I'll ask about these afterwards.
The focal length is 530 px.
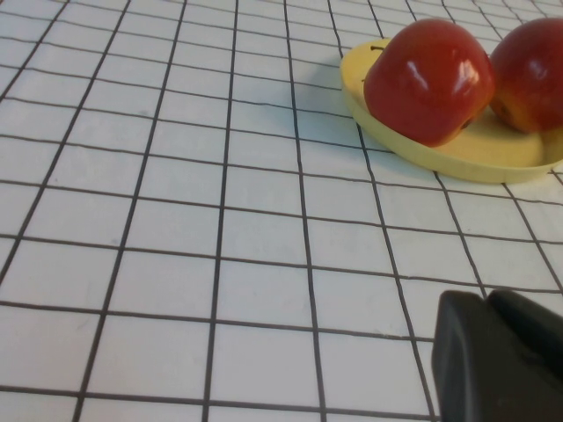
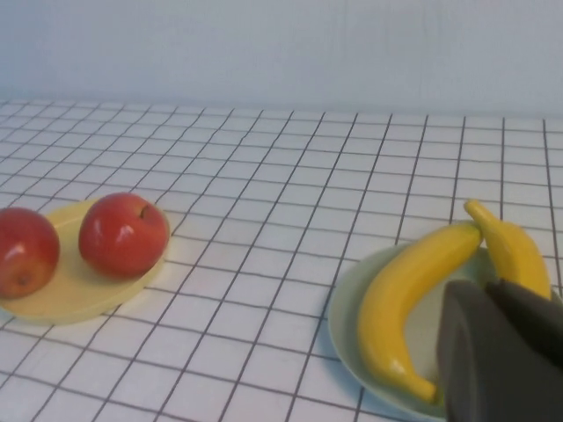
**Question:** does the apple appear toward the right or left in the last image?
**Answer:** left

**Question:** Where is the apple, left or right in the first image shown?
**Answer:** right

